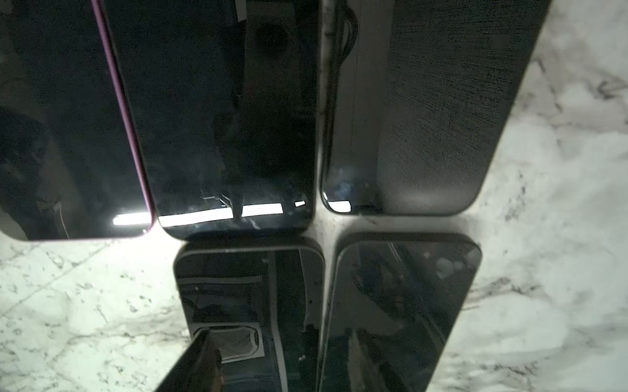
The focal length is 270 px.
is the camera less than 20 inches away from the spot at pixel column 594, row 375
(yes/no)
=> Yes.
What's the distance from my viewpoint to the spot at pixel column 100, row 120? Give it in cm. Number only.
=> 9.2
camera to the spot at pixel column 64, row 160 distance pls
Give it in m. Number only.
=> 0.096
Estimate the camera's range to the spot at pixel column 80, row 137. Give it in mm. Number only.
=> 93
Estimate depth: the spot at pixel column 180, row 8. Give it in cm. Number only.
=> 8.2
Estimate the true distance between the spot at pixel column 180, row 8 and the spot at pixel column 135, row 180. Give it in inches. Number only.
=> 2.5
